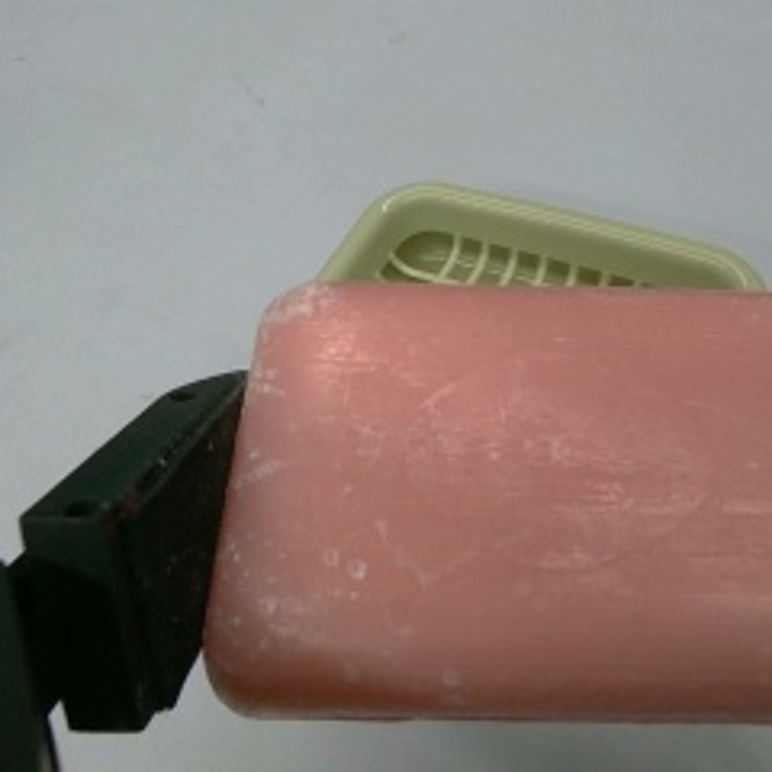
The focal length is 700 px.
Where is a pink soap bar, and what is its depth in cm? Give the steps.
Location: (554, 525)
Edge pixels: (560, 719), (565, 291)
Size in pixels = √((565 - 560)² + (719 - 291)²) = 428 px
Physical size ≈ 4.9 cm
Depth = focal length · physical size / size in pixels = 700 · 4.9 / 428 = 8.0 cm
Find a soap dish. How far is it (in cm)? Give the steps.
Location: (442, 233)
Edge pixels: (350, 230), (710, 245)
Size in pixels = √((710 - 350)² + (245 - 230)²) = 360 px
Physical size ≈ 10.5 cm
Depth = focal length · physical size / size in pixels = 700 · 10.5 / 360 = 20.4 cm
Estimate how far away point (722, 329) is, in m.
0.086
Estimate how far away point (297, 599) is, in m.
0.070
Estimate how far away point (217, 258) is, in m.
0.263
